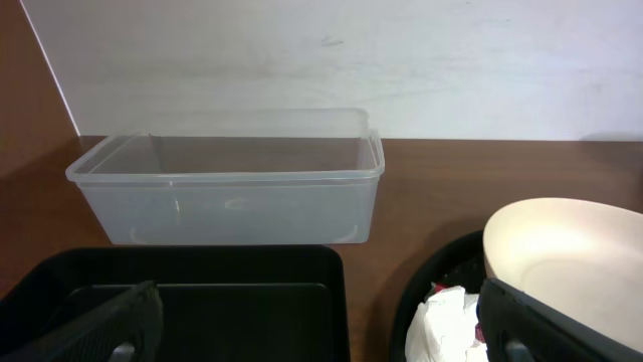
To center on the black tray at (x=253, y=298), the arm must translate left.
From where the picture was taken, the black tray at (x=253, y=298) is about 29.7 cm away.
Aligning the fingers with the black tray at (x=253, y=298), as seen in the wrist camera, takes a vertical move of 15.4 cm down.
